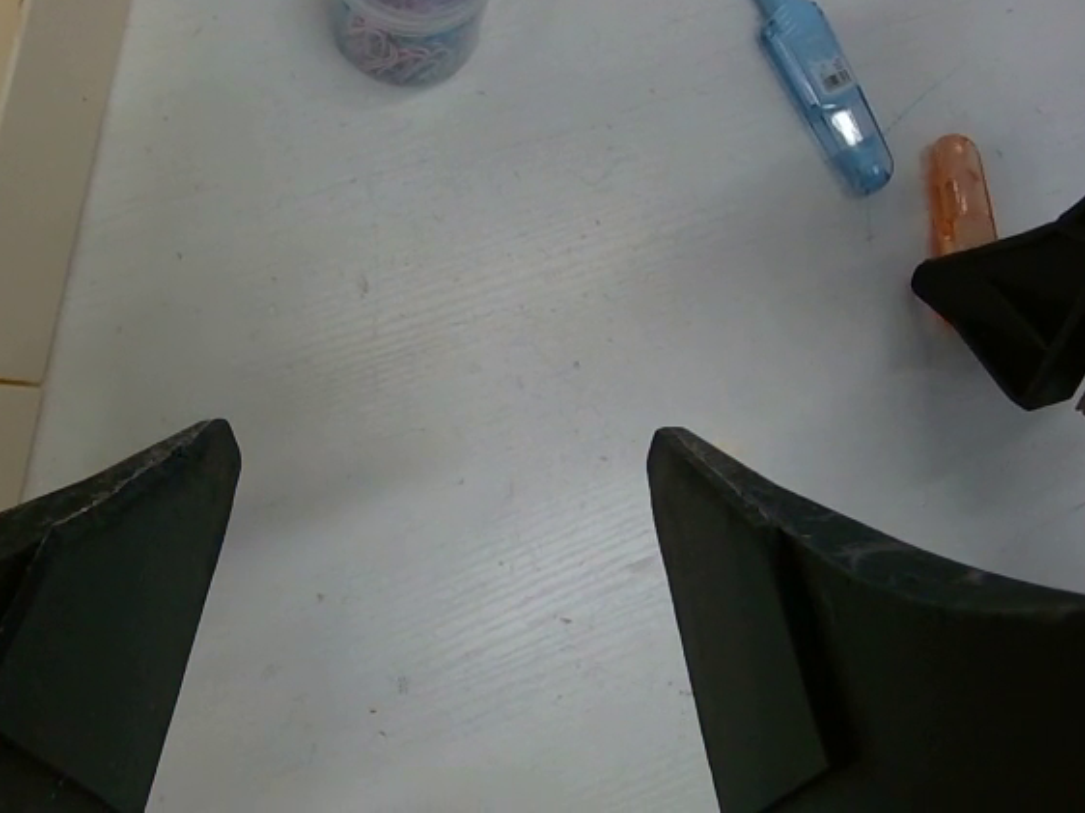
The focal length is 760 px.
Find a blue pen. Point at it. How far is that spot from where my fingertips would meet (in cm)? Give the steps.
Where the fingertips would meet: pixel (438, 442), depth ≈ 14.9 cm
Blue pen: pixel (800, 41), depth ≈ 31.4 cm
Forward = object depth - fingertip depth = 31.4 - 14.9 = 16.5 cm
Right of the fingertips ≈ 14.5 cm
Down from the fingertips ≈ -14.8 cm
Distance = sqrt(forward^2 + right^2 + down^2) = sqrt(16.5^2 + 14.5^2 + (-14.8)^2) = 26.5 cm
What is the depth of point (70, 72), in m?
0.247
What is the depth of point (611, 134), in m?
0.312
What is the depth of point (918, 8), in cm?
33.7
